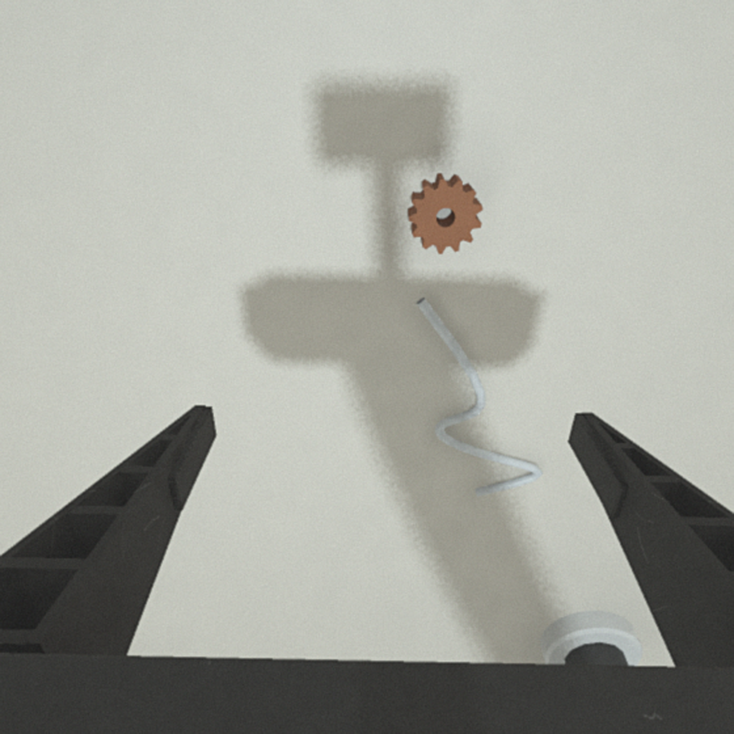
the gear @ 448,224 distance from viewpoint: 28.3 centimetres
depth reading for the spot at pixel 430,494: 40.8 centimetres
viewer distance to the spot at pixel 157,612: 50.2 centimetres
